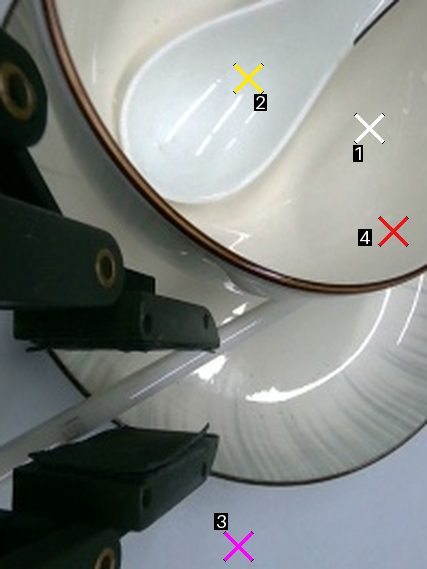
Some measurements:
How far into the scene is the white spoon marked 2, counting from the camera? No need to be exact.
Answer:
about 14 cm
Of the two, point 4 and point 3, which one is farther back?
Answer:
point 3
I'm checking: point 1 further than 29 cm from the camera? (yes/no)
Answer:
no
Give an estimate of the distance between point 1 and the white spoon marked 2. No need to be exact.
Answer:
about 4 cm
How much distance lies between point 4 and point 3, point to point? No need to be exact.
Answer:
about 12 cm
